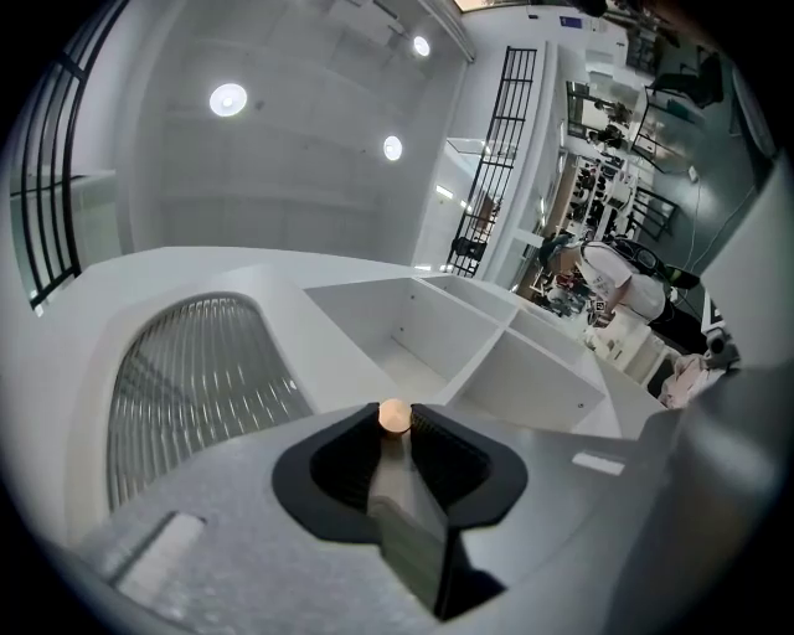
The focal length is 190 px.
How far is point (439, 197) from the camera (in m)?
5.00
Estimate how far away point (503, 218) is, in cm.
350.4
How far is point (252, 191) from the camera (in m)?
2.81
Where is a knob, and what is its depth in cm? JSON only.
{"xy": [396, 418], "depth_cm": 8.9}
